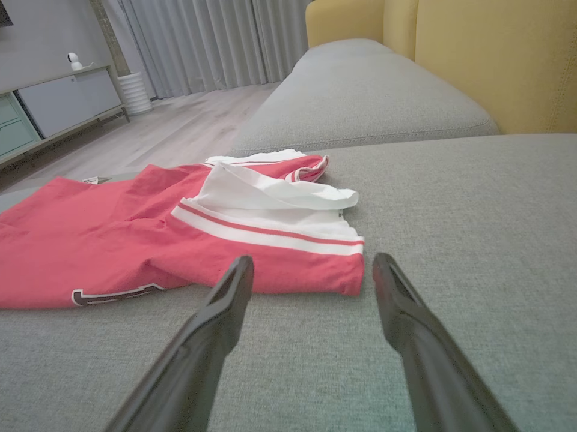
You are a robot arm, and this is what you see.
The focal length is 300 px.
**Question:** Need the closer of pixel (442, 271) and pixel (151, 47) to the camera.
**Answer:** pixel (442, 271)

**Question:** Looking at this photo, what's the depth of pixel (124, 89)? A rough figure will do. Write numbers in words.
**Answer:** three hundred one centimetres

**Question:** Range to pixel (124, 215)? A rough figure will do. Write numbers in words.
**Answer:** thirty-one centimetres

**Question:** Pixel (162, 48) and pixel (109, 77): which is further from the camera?
**Answer:** pixel (162, 48)

**Question:** Estimate the real-world distance between pixel (171, 111) and pixel (151, 47). A rough figure will do. Write numbers in words.
**Answer:** one hundred thirteen centimetres

**Question:** Need depth of pixel (171, 111) from the camera. A rough figure will do. Write numbers in words.
**Answer:** three hundred six centimetres

